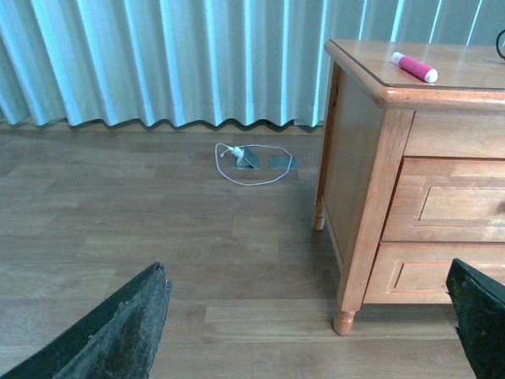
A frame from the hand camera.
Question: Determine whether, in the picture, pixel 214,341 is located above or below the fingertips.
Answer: below

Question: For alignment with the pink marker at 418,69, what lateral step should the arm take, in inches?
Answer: 7.1 in right

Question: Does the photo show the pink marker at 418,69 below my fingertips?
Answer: no

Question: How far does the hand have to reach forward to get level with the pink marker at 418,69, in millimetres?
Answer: 379 mm

